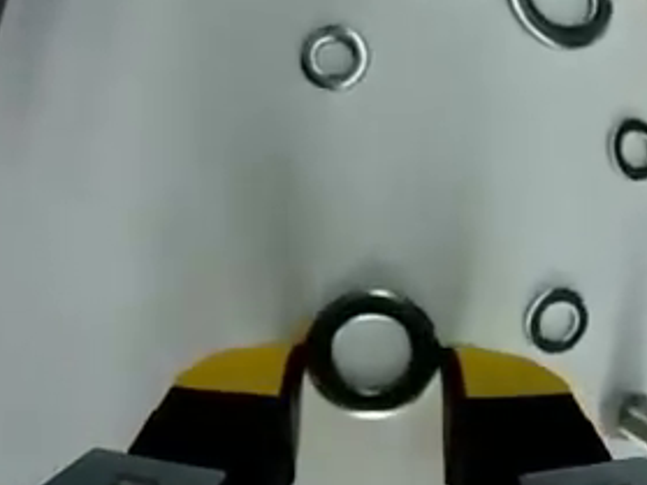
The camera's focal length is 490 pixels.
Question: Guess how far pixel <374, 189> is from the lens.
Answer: ~129 mm

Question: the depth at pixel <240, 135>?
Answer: ~132 mm

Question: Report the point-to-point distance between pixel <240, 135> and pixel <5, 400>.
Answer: ~125 mm

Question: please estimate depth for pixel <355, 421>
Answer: ~130 mm

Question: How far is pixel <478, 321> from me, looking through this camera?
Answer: ~127 mm

